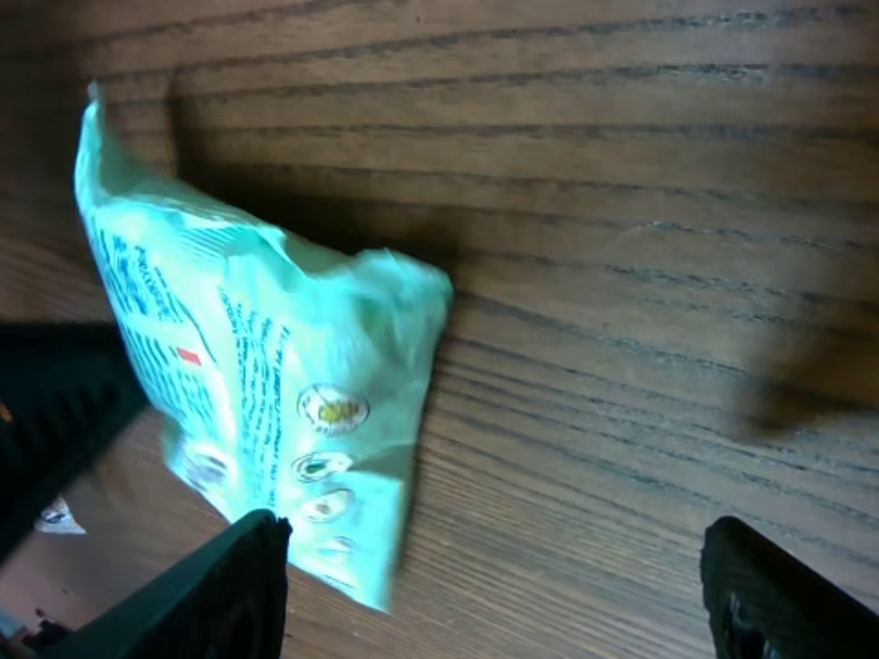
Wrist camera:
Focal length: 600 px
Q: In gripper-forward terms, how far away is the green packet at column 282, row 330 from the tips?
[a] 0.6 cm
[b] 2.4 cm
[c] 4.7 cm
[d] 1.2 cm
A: b
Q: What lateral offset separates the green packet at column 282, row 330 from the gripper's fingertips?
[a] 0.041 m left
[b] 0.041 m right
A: a
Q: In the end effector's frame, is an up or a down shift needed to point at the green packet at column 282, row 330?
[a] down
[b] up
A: b
